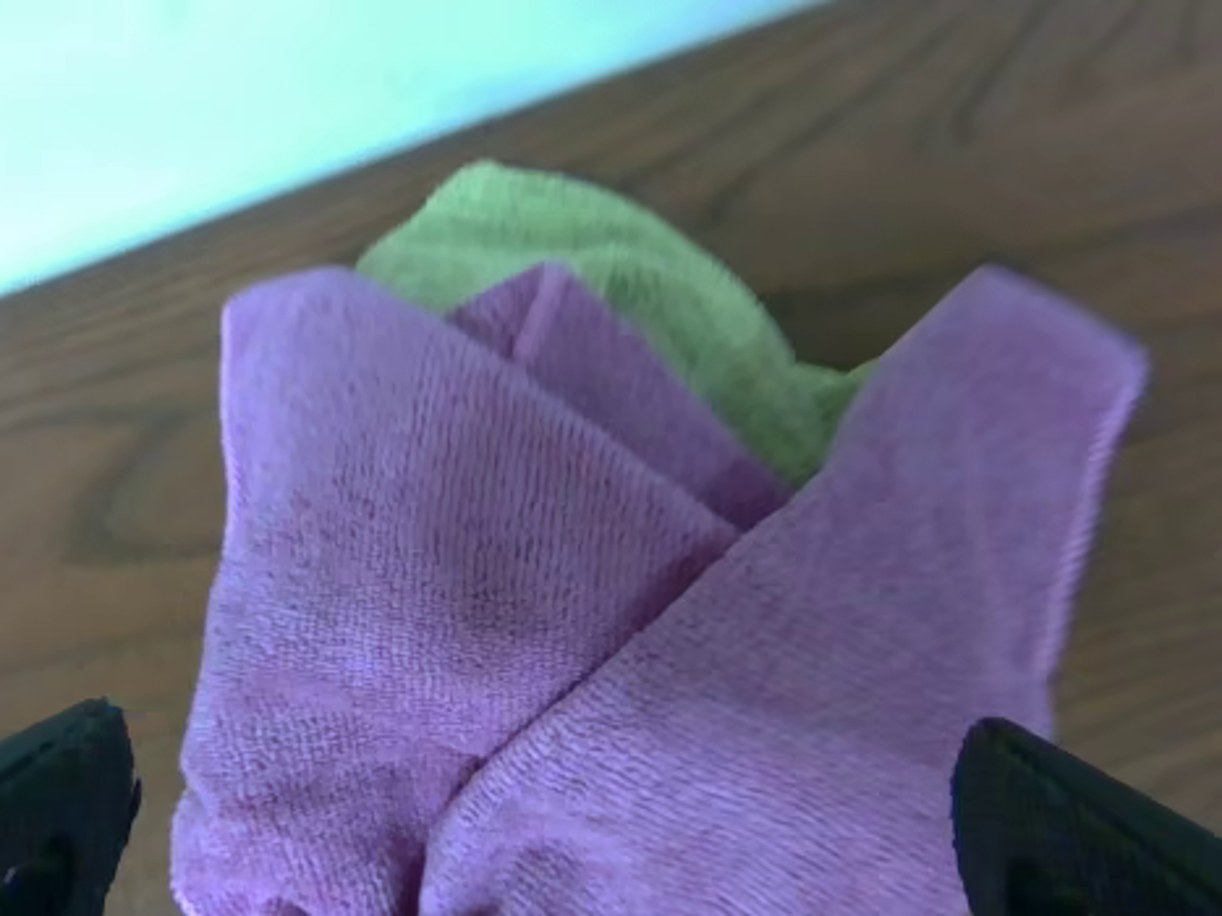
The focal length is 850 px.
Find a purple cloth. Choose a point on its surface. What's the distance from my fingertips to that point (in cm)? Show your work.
Where the fingertips would meet: at (534, 779), depth ≈ 9.5 cm
Purple cloth: at (705, 799), depth ≈ 15.3 cm
Forward = object depth - fingertip depth = 15.3 - 9.5 = 5.8 cm
Right of the fingertips ≈ 3.1 cm
Down from the fingertips ≈ 2.5 cm
Distance = √(forward² + right² + down²) = √(5.8² + 3.1² + 2.5²) = 7.0 cm
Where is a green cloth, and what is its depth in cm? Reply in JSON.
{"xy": [506, 218], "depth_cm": 23.6}
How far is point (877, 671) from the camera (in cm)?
15.0
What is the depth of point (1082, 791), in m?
0.072
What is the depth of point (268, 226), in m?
0.274
